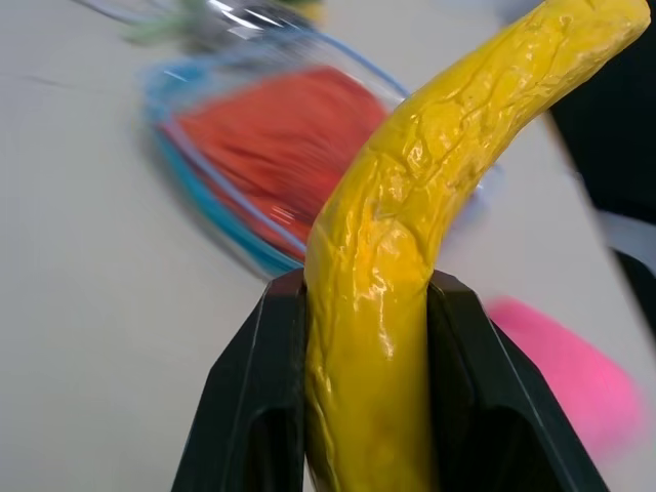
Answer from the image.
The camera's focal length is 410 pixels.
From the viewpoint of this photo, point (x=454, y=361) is 2.4 inches away.
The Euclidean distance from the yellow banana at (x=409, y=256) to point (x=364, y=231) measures 0.4 inches.
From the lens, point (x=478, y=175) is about 3.3 inches away.
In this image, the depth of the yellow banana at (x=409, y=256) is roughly 3.0 inches.
